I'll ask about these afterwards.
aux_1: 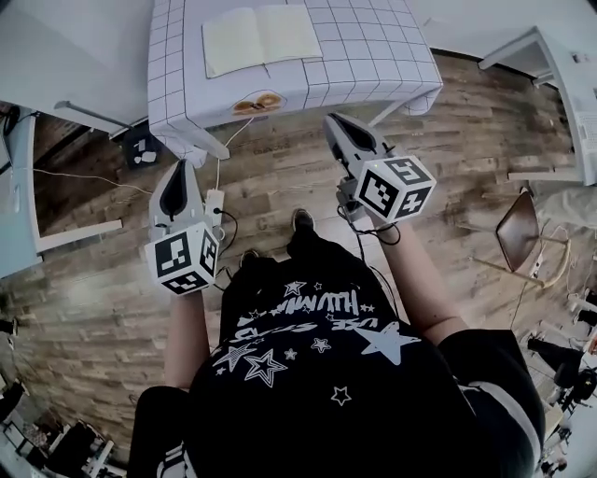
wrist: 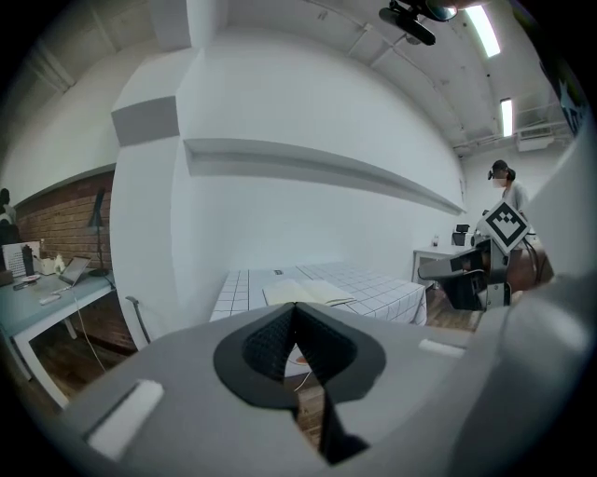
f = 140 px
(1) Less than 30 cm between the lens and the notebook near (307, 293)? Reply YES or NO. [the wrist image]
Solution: NO
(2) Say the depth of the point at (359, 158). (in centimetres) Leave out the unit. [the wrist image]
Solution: 84.8
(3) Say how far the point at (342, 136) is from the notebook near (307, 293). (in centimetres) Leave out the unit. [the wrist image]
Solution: 96.5
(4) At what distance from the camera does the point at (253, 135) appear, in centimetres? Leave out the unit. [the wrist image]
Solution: 62.2
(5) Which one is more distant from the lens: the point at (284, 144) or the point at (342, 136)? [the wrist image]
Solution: point at (342, 136)
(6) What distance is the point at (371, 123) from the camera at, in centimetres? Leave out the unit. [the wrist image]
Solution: 89.4
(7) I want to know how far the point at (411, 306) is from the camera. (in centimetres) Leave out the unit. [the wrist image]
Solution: 43.2
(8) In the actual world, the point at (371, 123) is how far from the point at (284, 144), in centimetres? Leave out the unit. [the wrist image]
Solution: 84.0
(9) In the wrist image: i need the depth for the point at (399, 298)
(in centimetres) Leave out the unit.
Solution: 40.5
